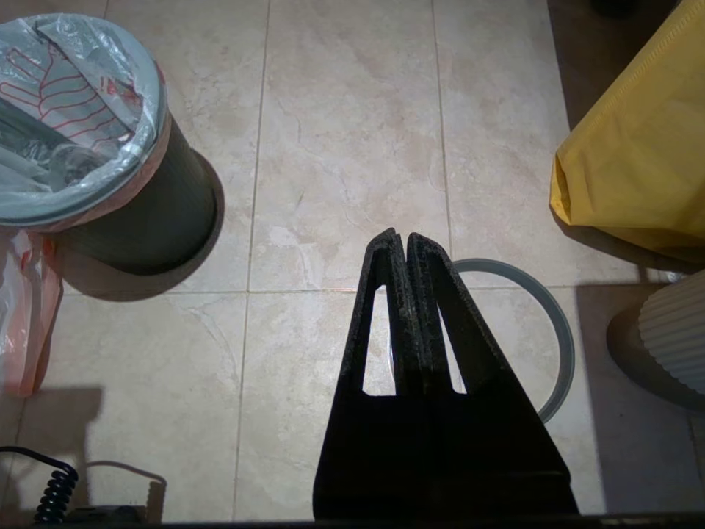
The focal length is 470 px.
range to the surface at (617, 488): 59.9 cm
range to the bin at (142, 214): 58.5 cm
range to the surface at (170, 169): 58.6 cm
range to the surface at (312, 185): 75.4 cm
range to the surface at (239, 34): 84.0 cm
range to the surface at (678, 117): 47.6 cm
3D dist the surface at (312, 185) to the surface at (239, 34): 32.4 cm
